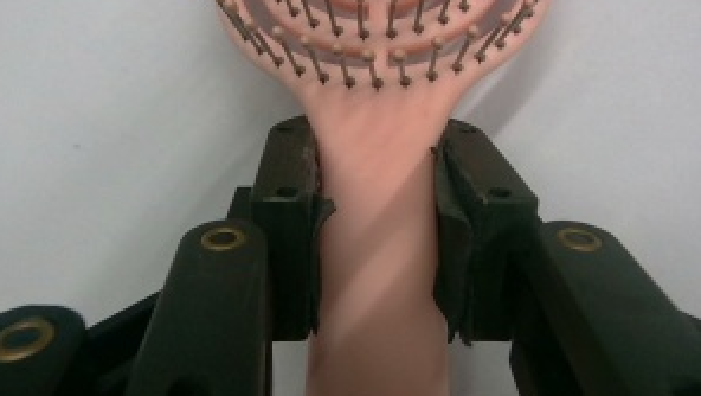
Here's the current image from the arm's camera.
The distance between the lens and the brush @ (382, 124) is 8.9 centimetres.
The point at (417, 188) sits 8.8 centimetres from the camera.
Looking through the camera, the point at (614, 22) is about 11.2 centimetres away.
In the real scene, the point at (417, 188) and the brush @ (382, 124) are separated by 1.3 centimetres, point to point.
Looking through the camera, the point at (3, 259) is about 11.7 centimetres away.
